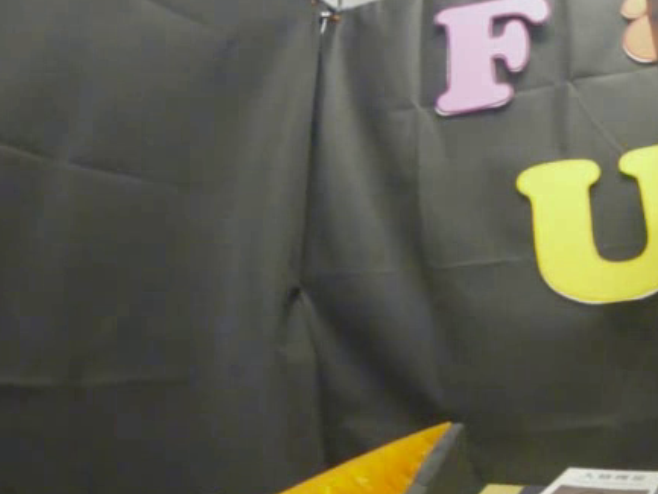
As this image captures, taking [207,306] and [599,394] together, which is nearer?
[599,394]

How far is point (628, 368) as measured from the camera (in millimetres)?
730

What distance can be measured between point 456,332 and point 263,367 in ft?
1.335

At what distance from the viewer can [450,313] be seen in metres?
0.953

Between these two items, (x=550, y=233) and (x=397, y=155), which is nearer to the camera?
(x=550, y=233)

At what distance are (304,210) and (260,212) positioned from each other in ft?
0.421

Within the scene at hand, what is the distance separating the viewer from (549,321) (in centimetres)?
83.3

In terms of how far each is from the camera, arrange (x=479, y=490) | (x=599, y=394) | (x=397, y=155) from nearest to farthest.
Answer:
(x=599, y=394) < (x=479, y=490) < (x=397, y=155)

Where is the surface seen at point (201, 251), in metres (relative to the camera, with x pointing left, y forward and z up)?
(0.254, 0.926, -0.016)

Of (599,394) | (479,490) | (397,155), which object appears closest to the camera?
(599,394)

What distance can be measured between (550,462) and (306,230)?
0.762m

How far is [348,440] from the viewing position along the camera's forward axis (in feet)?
3.448

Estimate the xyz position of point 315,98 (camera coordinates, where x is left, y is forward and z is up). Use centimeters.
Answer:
(5.6, 118.9, 41.0)

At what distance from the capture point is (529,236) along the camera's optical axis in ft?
2.869

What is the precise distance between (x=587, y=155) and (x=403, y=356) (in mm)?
605

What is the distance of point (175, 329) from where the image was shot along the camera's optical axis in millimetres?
853

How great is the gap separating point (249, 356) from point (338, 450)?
12.96 inches

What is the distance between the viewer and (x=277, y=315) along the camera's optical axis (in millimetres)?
1027

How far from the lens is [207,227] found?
0.946m

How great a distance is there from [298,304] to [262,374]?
20.4 centimetres

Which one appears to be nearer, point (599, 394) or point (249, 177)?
point (599, 394)

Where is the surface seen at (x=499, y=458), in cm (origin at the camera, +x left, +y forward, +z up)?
(-29.3, 88.2, -50.2)

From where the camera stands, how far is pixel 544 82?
90.1 cm
